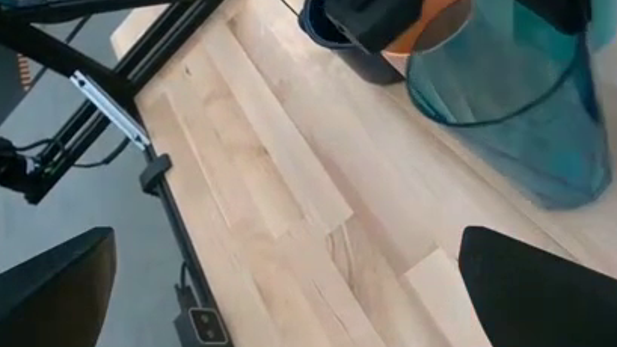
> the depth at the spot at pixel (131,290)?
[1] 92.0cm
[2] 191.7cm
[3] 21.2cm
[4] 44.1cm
[2]
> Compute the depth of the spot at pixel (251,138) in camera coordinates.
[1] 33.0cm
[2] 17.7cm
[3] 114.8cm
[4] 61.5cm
[4]
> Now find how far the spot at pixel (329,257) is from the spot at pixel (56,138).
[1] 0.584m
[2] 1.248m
[1]
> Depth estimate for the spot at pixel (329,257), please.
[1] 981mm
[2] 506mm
[2]
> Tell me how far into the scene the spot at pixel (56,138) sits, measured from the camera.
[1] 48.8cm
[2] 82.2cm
[2]
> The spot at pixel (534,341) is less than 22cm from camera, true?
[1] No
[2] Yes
[2]
